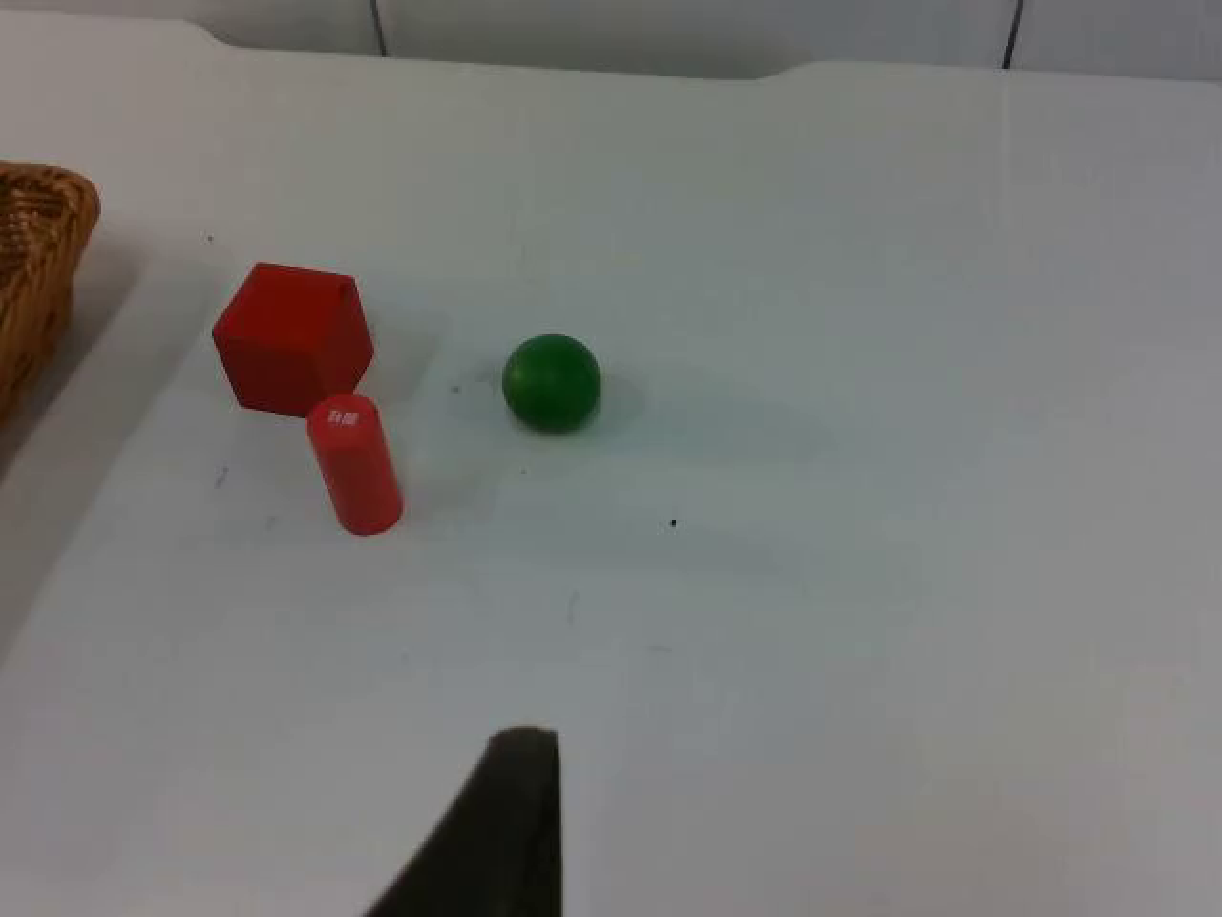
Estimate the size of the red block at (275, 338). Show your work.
Actual span ≈ 7.5 cm
Endpoints: (215, 328), (371, 354)
Span in the image = √((371 − 215)² + (354 − 328)²) = 158 px
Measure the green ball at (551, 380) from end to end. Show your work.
Actual span ≈ 4.3 cm
Endpoints: (551, 335), (551, 432)
Span in the image = 432 − 335 = 97 px
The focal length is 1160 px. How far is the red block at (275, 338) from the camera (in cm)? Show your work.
Depth = focal length × actual span / span in the image = 1160 × 7.5 / 158 = 55.1 cm
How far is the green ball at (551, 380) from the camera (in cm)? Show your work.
Depth = focal length × actual span / span in the image = 1160 × 4.3 / 97 = 51.4 cm
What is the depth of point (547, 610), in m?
0.467
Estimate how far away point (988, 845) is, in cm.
39.9
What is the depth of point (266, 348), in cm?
51.0
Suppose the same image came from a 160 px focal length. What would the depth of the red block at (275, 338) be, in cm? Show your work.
Depth = focal length × actual span / span in the image = 160 × 7.5 / 158 = 7.6 cm
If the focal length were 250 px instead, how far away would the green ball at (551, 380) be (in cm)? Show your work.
Depth = focal length × actual span / span in the image = 250 × 4.3 / 97 = 11.1 cm
